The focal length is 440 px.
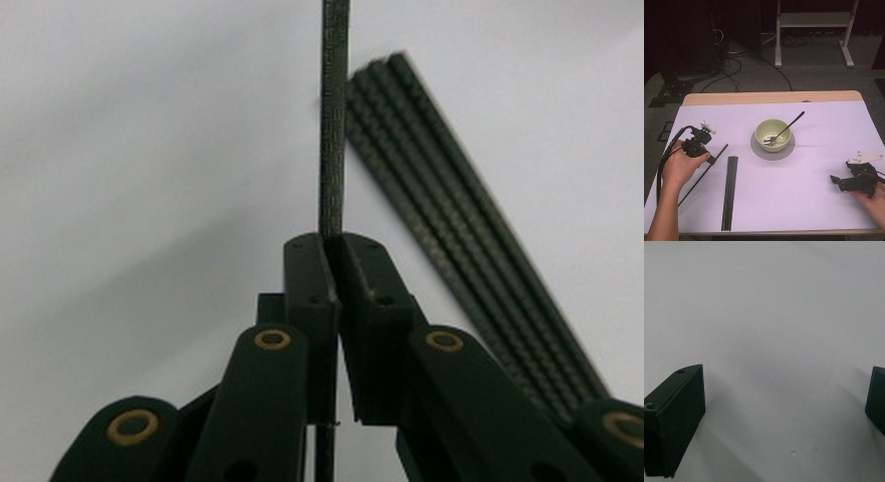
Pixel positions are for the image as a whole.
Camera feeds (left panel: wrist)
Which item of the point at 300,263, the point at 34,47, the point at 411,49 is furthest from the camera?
the point at 411,49

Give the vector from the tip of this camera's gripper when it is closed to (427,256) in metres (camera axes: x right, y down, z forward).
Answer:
(0.036, -0.002, 0.046)

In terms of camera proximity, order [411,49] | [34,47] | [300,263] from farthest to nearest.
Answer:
[411,49] > [34,47] > [300,263]

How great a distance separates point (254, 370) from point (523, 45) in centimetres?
16.1

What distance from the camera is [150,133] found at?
14.0 centimetres

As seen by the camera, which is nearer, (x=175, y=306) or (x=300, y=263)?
(x=300, y=263)

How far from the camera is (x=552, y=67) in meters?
0.17

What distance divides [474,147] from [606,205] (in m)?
0.06

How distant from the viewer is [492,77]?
16.3 cm

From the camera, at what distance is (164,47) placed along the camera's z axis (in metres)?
0.14

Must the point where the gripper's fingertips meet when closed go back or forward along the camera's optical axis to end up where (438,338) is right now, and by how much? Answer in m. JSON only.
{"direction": "back", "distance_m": 0.039}

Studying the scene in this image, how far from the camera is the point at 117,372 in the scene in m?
0.14

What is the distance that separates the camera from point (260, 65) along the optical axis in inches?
5.76

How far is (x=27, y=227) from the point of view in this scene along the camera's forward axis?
0.13 meters

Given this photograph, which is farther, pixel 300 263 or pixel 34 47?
pixel 34 47

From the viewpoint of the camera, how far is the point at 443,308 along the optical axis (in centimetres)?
16.2

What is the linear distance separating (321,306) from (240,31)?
0.362ft

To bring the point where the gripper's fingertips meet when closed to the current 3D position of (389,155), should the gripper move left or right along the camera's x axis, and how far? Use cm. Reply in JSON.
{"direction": "right", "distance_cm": 2.1}

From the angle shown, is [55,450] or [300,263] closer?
[300,263]

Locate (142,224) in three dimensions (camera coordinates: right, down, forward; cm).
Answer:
(-5.9, -0.6, 14.0)

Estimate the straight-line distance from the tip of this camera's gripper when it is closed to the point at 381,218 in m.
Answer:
0.05

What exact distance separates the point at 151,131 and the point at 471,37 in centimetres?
11.8

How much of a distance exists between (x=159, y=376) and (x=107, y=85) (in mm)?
98

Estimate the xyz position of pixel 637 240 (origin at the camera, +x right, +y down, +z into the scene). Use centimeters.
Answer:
(12.2, 0.0, 17.7)

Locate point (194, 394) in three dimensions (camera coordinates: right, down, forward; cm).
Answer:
(-4.4, 5.2, 14.5)

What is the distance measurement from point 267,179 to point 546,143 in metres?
0.11

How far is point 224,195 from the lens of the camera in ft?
0.48
